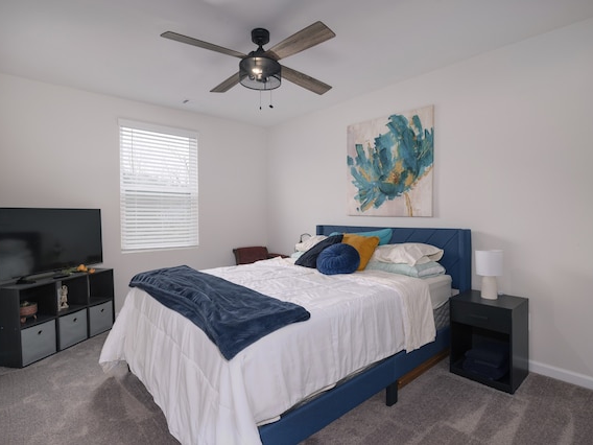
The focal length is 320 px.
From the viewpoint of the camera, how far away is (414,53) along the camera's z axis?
9.56 feet

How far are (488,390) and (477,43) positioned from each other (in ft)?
9.26

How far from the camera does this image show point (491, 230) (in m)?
2.92

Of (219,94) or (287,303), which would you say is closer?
(287,303)

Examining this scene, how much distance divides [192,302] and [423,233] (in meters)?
2.38

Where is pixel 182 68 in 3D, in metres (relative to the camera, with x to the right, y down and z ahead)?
(-1.12, -1.51, 3.21)

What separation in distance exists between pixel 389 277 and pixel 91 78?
363 cm

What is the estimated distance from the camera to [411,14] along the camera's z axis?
233cm

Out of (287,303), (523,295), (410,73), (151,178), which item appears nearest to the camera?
(287,303)

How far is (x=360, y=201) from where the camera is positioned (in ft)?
13.1

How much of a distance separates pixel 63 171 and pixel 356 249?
3363 millimetres

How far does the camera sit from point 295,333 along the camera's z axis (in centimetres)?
169

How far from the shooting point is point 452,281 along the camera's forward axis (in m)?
3.08

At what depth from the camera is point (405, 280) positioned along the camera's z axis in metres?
2.63

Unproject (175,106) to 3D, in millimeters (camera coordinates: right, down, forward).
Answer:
(-1594, -1543, 4343)

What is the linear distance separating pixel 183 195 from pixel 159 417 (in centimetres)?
304

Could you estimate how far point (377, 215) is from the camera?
381cm

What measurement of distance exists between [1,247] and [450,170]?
4.27 meters

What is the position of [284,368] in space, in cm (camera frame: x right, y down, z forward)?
(-6, 72, 161)

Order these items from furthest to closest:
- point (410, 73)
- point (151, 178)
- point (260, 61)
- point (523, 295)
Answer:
point (151, 178) > point (410, 73) > point (523, 295) > point (260, 61)

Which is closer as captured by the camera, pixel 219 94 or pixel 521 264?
pixel 521 264

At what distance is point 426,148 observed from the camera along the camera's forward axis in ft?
11.0

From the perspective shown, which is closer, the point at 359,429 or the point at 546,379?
the point at 359,429
